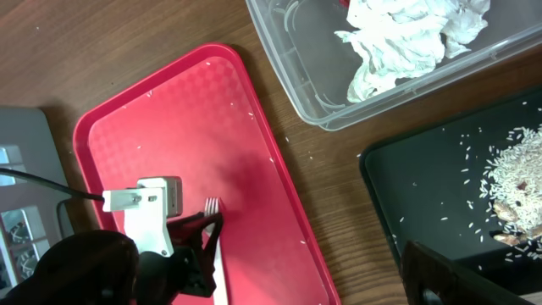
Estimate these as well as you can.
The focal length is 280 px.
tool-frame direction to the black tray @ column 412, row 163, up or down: Down.
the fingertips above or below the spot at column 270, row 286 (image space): Above.
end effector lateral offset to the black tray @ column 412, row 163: 6.6 in right.
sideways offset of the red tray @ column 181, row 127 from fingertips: 4.9 in left.
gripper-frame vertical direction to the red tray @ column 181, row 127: Down.
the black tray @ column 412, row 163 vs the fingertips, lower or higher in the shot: Higher.
